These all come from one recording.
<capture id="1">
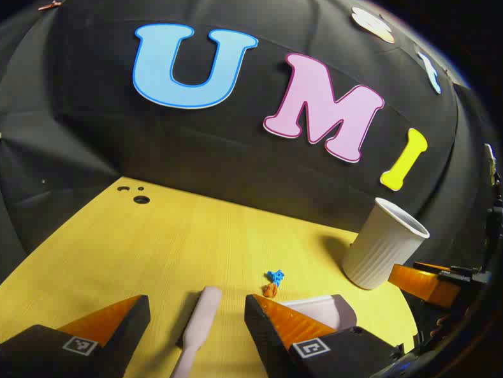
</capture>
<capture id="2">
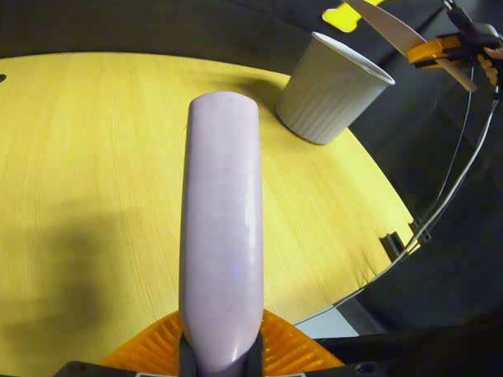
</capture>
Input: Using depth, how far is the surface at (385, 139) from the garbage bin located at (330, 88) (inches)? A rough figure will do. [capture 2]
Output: 19
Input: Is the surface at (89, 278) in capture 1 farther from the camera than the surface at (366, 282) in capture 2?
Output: No.
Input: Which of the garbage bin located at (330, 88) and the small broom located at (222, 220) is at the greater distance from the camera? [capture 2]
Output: garbage bin
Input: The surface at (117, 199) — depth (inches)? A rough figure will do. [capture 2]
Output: 12
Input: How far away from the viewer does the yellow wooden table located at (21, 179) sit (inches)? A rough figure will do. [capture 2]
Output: 10
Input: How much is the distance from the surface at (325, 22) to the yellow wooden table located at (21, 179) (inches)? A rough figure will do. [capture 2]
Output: 31
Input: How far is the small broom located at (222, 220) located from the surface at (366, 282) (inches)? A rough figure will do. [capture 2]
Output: 16
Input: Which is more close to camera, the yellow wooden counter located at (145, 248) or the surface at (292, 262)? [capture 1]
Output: yellow wooden counter located at (145, 248)
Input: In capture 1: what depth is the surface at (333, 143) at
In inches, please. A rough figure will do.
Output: 24
